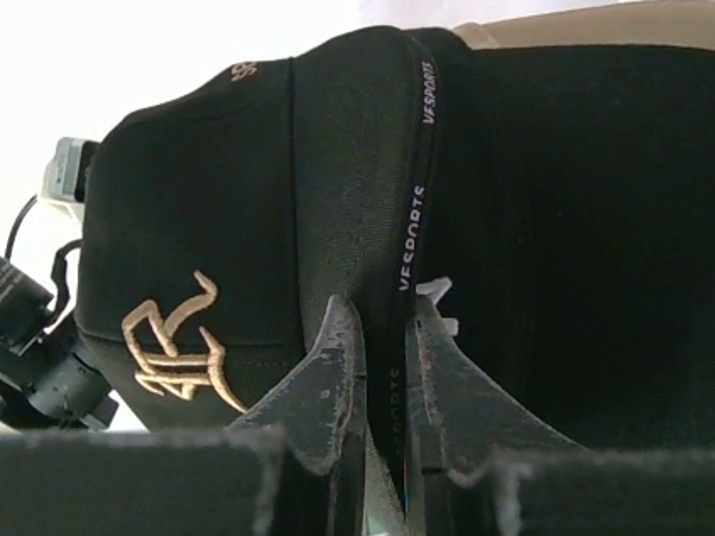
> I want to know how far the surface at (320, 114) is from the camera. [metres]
0.160 m.
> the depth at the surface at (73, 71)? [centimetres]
66.4 cm.
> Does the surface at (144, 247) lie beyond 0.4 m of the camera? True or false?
False.
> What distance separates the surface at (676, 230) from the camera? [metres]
0.158 m.
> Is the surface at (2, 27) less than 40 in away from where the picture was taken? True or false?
True.
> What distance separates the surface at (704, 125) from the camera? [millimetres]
156 mm.
